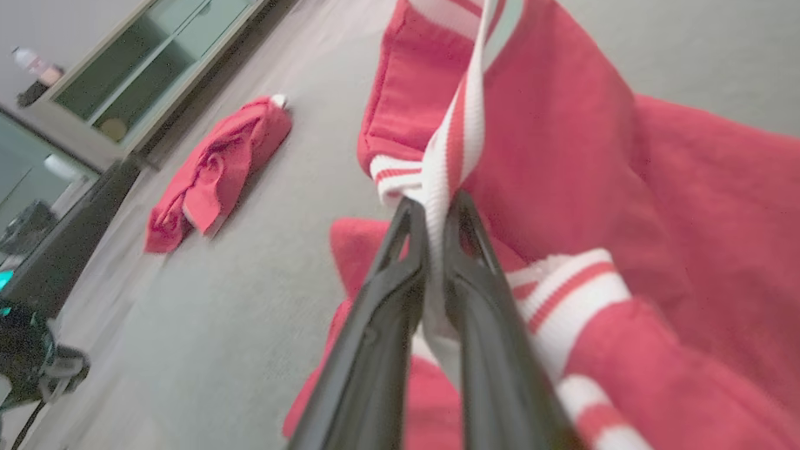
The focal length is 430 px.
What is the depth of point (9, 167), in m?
2.36
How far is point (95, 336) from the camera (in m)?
1.32
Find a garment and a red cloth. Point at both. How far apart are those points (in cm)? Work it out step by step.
Garment: at (741, 218), depth ≈ 14.7 cm
Red cloth: at (235, 151), depth ≈ 45.5 cm
Offset in the image plane ≈ 31.9 cm
Depth offset = 45.5 - 14.7 = 30.8 cm
Total distance = sqrt(offset in the image plane^2 + depth offset^2) = sqrt(31.9^2 + 30.8^2) = 44.3 cm
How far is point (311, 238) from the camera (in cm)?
34.2
